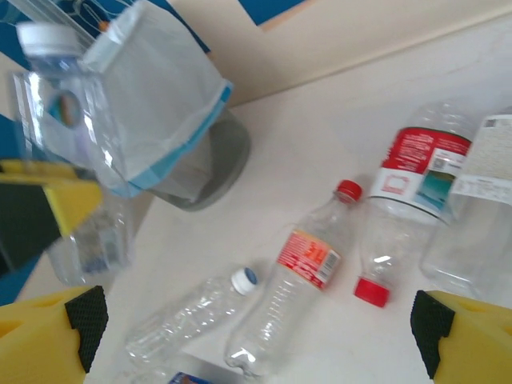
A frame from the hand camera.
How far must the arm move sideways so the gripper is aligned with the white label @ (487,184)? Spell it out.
eighteen centimetres right
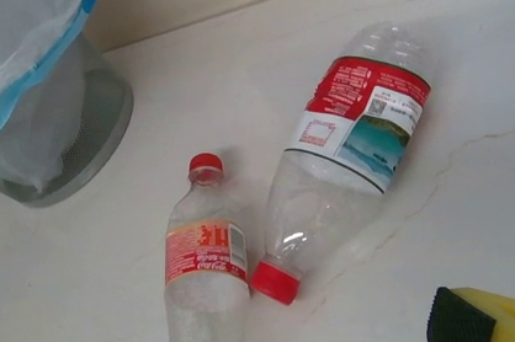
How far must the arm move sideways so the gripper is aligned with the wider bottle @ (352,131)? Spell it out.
eleven centimetres right
